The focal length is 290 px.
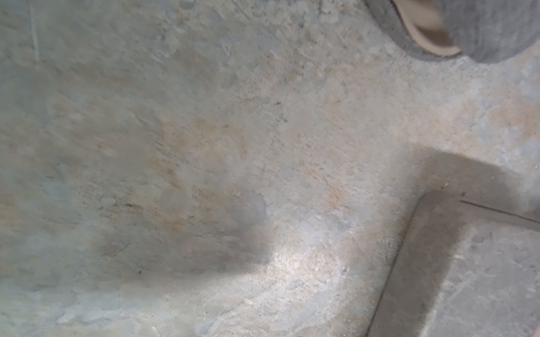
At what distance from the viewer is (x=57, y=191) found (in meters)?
0.10

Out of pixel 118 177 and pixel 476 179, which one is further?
pixel 476 179

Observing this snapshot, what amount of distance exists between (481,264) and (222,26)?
0.12 m

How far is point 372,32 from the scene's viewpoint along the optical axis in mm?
104

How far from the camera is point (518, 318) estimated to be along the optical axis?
0.11m

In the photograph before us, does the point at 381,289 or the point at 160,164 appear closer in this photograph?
the point at 160,164

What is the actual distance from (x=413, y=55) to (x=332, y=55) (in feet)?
0.09

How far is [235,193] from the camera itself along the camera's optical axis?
0.11 metres

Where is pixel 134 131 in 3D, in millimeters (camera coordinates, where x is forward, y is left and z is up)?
(96, 43, 10)

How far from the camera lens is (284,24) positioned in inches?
3.85

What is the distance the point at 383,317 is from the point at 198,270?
0.283 feet

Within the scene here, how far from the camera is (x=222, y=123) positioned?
0.10m

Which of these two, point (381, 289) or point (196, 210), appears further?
point (381, 289)

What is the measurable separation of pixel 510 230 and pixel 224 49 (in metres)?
0.12

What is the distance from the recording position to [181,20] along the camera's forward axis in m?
0.09

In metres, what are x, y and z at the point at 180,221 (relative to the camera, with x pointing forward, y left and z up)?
(0.105, 0.032, -0.018)

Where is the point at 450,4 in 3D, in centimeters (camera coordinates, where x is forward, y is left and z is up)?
(6.8, -4.4, 3.7)

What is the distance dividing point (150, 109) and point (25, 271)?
0.07 meters

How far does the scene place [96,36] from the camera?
0.09m

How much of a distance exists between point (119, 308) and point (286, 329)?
0.224 feet

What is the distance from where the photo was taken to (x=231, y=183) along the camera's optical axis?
106 millimetres
